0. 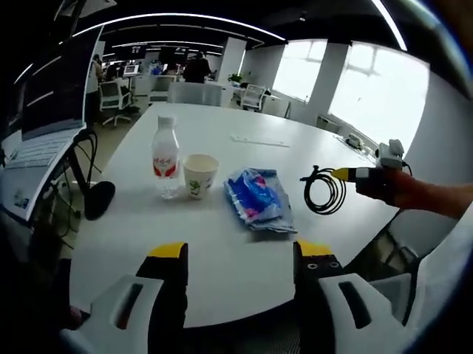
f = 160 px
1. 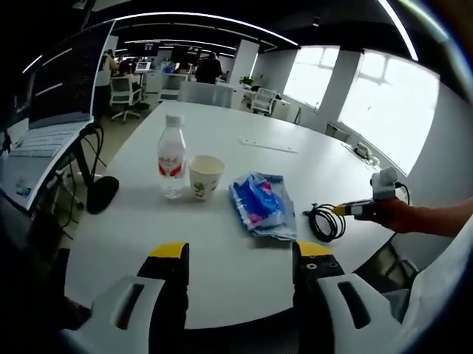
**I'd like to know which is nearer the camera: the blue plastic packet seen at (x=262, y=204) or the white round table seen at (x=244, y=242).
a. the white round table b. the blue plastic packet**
a

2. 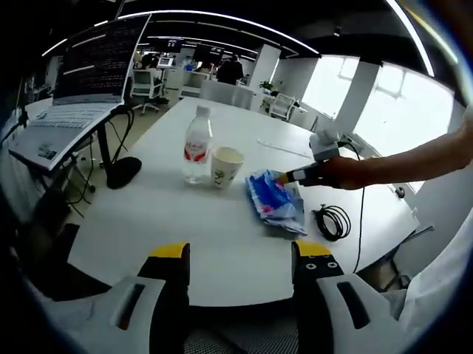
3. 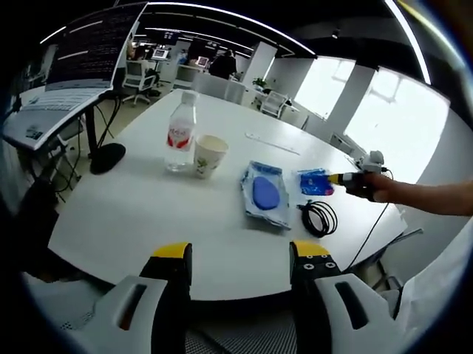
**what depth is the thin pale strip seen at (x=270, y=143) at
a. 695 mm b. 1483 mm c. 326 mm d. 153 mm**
a

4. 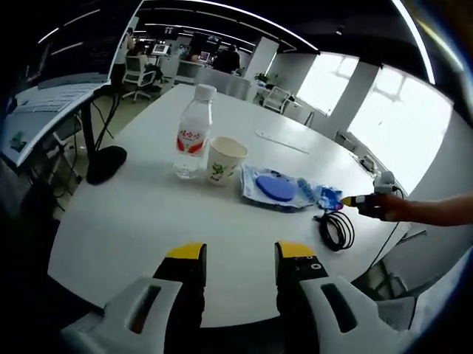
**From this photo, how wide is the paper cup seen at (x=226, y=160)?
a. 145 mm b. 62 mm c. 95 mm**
b

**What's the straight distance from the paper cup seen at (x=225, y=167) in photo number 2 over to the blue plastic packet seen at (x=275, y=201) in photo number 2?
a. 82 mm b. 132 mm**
b

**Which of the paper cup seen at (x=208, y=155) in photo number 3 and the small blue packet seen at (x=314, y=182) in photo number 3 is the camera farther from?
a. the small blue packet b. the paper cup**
a

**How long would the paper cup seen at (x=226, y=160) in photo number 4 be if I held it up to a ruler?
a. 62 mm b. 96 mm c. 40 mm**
b

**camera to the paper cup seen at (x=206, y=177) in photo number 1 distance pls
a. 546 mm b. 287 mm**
b

